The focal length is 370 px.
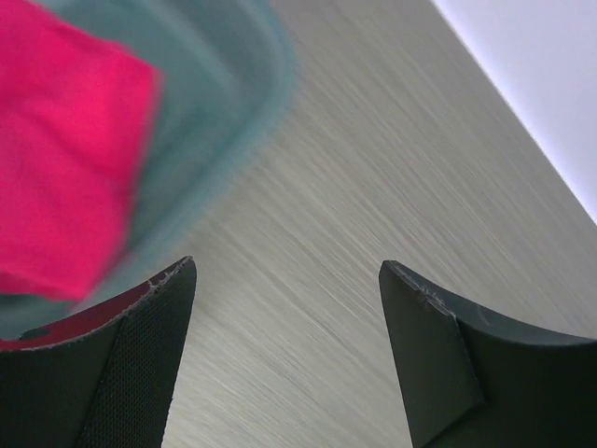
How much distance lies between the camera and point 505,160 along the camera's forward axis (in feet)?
1.784

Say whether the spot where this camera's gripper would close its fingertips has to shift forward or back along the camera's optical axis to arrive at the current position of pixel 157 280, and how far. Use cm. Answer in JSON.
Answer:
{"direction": "back", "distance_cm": 2.9}

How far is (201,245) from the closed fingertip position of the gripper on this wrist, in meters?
0.215

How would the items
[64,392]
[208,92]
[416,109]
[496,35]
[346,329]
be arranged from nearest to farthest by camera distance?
[64,392]
[208,92]
[346,329]
[416,109]
[496,35]

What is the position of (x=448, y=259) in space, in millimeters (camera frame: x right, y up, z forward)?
(192, -44, 471)

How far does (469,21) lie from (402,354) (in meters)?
0.584

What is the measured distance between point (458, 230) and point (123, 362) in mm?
475

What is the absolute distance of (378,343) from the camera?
1.347 ft

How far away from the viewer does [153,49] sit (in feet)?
1.148

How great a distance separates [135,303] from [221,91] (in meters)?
0.320

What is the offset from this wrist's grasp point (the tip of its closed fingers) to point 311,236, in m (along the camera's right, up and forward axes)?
(0.016, 0.007, 0.245)

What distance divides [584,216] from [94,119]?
720mm

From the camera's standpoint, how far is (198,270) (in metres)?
0.342

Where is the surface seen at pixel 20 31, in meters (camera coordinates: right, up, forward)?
(-0.200, 0.140, 0.261)

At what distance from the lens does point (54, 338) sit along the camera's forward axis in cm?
7.3

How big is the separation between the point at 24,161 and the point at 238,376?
0.806 feet

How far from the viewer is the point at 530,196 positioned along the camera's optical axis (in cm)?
55.7

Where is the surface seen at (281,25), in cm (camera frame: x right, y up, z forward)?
(-2.1, 22.8, 41.5)

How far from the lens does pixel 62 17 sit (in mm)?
315

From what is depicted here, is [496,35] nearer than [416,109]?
No

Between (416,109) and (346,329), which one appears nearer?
(346,329)

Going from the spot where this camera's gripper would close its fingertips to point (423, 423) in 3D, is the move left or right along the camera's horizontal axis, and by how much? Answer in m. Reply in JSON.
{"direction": "right", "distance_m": 0.039}

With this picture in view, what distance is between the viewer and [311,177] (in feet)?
1.325

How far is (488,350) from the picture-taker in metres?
0.071

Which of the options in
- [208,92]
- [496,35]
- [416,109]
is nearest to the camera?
[208,92]

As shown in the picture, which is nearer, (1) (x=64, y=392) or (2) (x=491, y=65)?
(1) (x=64, y=392)

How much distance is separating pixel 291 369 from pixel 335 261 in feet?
0.393
